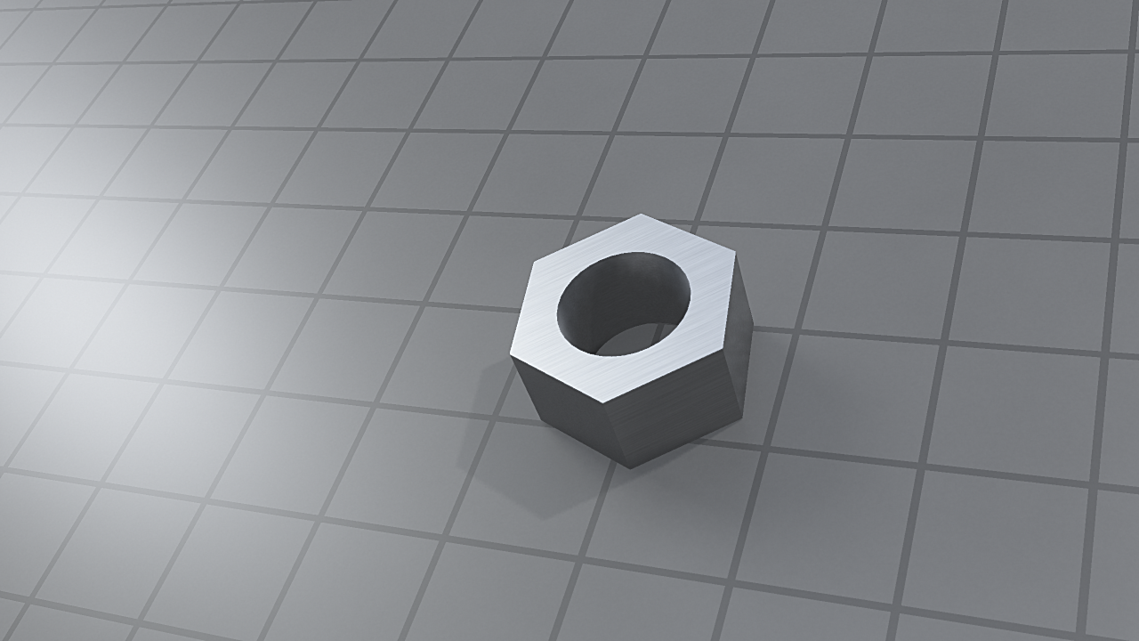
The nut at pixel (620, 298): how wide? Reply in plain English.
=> I'd put it at 0.043 m.
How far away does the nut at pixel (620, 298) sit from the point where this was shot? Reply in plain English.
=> 0.247 m, roughly.
